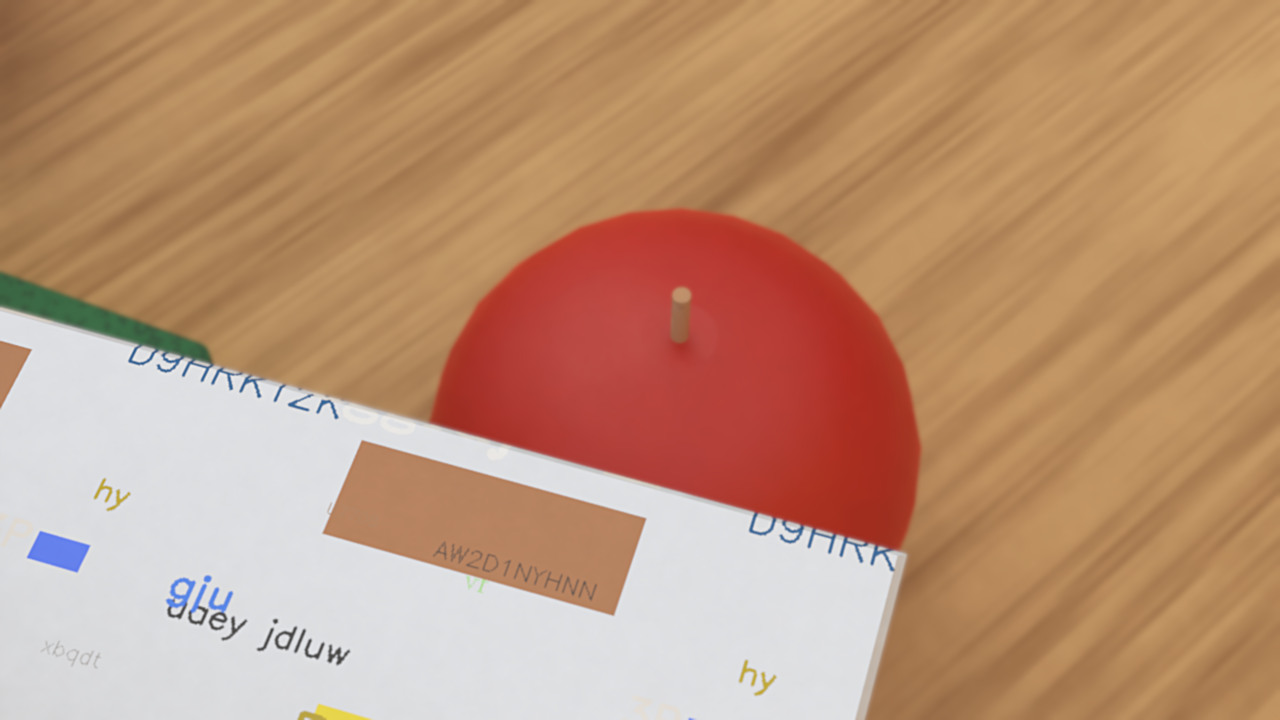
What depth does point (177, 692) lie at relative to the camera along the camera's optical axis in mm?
170

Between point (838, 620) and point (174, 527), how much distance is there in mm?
58

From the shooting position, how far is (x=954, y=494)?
34.5 centimetres

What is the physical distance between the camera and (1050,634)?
1.088 feet

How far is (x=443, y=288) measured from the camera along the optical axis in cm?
36.5

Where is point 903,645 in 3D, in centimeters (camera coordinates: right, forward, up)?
(4.3, 33.0, -4.6)

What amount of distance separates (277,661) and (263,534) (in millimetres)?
12

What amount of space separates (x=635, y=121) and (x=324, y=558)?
0.718ft

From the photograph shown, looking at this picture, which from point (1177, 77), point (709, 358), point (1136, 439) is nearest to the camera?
point (709, 358)

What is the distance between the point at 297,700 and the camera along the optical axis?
0.169m

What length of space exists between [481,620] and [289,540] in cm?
1.8

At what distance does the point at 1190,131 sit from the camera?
0.385 meters

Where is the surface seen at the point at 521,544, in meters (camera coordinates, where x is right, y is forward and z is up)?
(-0.010, 0.177, -0.016)

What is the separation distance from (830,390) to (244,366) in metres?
0.121

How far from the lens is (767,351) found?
0.281m

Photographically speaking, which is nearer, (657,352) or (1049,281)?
(657,352)

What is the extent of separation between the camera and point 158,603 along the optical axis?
174mm

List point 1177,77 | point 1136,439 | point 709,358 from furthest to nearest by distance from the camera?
point 1177,77
point 1136,439
point 709,358

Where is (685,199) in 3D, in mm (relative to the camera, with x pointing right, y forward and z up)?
(8, 375, 29)

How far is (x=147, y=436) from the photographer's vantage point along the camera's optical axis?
0.182m

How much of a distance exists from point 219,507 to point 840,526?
0.401 ft
